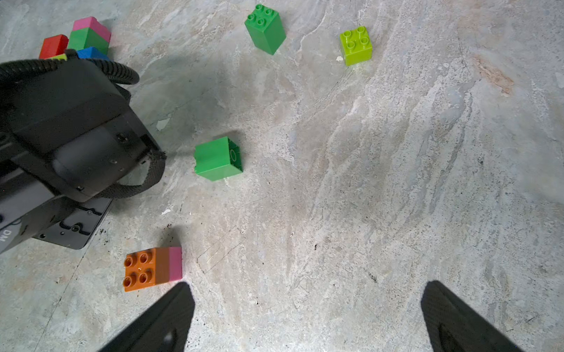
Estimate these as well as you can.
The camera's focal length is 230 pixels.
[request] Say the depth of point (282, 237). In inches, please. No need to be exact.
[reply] 10
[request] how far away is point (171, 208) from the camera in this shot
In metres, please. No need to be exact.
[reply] 0.30
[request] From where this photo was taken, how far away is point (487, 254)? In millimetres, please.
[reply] 203
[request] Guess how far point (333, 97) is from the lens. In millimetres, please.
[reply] 280
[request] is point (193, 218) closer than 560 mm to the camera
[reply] yes
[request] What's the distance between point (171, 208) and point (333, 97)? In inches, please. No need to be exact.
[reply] 9
